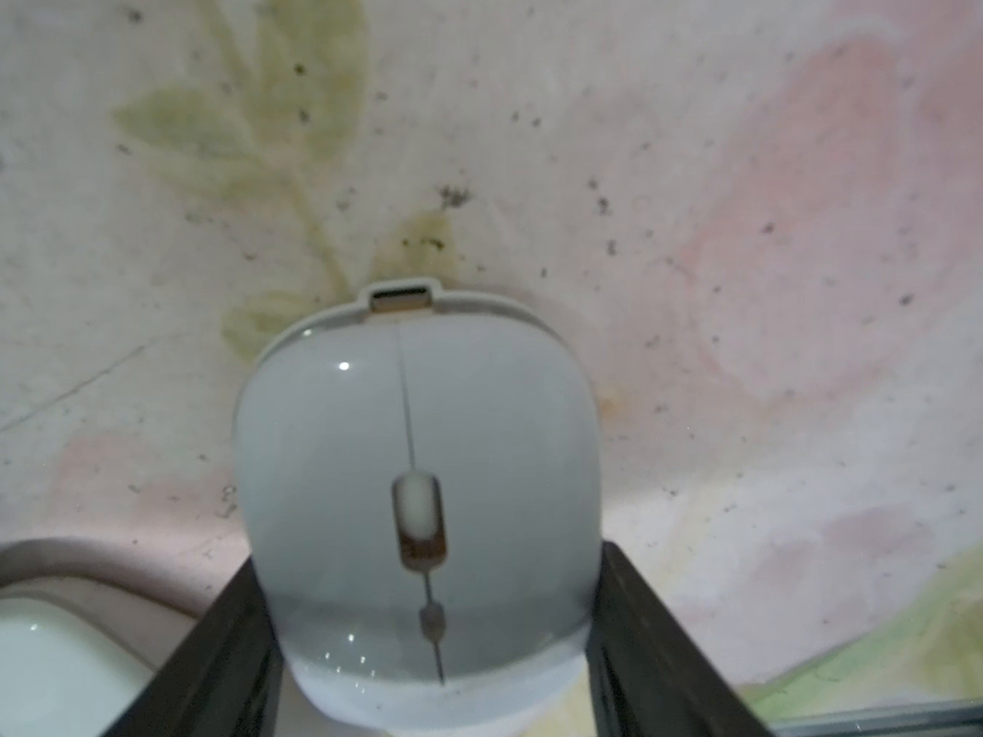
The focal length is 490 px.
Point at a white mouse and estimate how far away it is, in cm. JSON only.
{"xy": [417, 415], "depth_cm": 6.9}
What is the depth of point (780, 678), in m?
0.147
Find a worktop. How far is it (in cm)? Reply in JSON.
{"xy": [802, 250], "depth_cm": 8.0}
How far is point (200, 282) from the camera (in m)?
0.076
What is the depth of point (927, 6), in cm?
6.4
